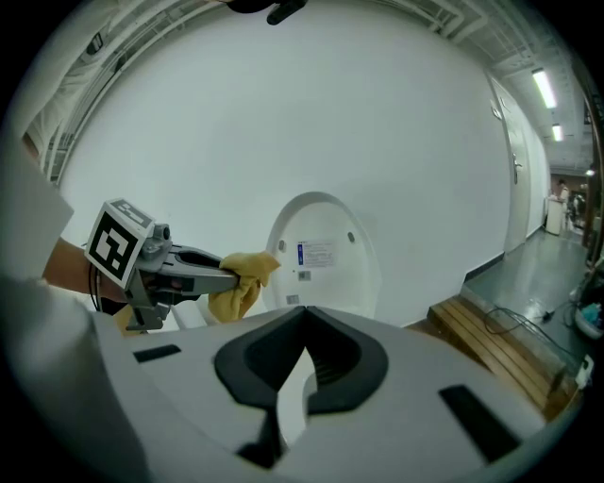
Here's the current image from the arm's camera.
Q1. what is distance of the point at (257, 172) to the camera
A1. 521 millimeters

Q2. Judging from the image, how far is the point at (257, 172) from the point at (354, 289)?
A2. 607 millimeters

Q3. how about the point at (432, 203), is it farther than 200 millimeters from the camera
Yes or no?
A3. yes

Q4. Estimate how far from the lens the point at (376, 249) is.
A4. 618 millimeters

Q5. Is the gap between the camera and the point at (354, 289) smaller than 700 millimeters? Yes or no?
A5. yes

Q6. Estimate the camera's range to the point at (213, 313).
A6. 167 millimeters

Q7. What's the z-distance of the point at (379, 149) from the camera?
A7. 509 millimeters

Q8. how far is it the point at (213, 313) to the point at (376, 249)
A8. 646 millimeters

